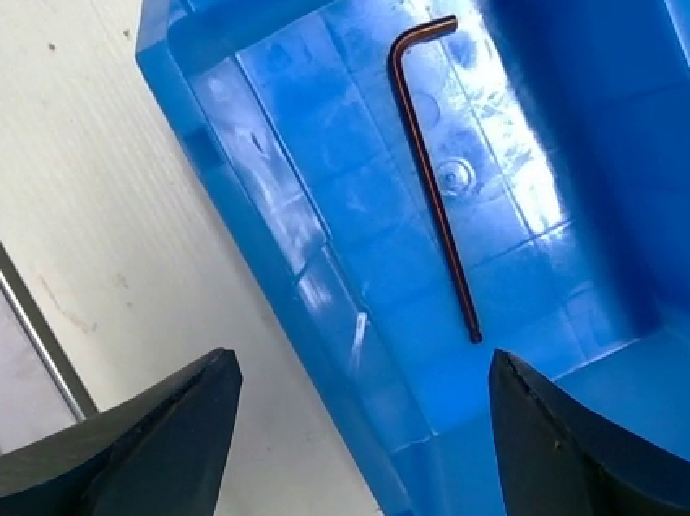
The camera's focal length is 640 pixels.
(1) How much further along its pointing direction must the tool tip go to reach the level of the hex key @ (429, 180)?
A. 0.14 m
B. 0.02 m
C. 0.04 m
D. 0.08 m
Solution: A. 0.14 m
(2) Sighting down the gripper, is the hex key @ (429, 180) within 0.046 m of that line?
A. Yes
B. No
Solution: B. No
